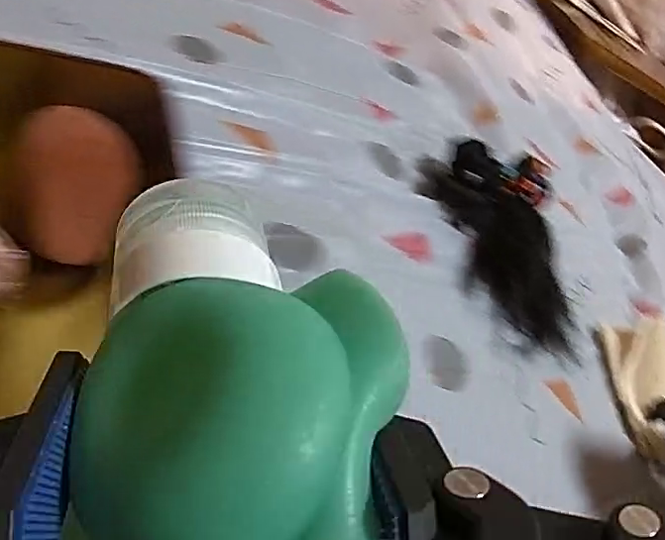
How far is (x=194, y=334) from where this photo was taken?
92 millimetres

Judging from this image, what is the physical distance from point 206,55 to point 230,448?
327 millimetres

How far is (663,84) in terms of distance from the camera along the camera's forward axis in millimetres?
1121

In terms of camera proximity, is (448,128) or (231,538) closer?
(231,538)

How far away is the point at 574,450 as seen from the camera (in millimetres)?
316

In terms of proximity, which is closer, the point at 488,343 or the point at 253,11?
the point at 488,343

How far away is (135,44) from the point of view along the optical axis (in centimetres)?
33.1

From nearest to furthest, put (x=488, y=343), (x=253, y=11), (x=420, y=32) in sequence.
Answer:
(x=488, y=343), (x=253, y=11), (x=420, y=32)

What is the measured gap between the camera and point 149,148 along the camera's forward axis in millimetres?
228

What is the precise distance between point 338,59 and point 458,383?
0.893 ft

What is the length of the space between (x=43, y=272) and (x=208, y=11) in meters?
0.269

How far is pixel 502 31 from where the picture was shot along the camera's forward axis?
2.069 feet

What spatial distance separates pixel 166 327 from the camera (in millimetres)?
94

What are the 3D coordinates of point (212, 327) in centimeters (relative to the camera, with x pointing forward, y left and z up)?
(9.2, 1.8, -0.9)

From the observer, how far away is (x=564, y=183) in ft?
1.724

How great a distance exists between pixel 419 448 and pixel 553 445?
0.823ft

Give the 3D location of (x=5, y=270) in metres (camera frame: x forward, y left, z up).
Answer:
(0.174, 0.103, -0.002)

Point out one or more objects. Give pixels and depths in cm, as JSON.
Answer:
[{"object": "green bottle", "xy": [241, 404], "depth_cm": 8.5}]
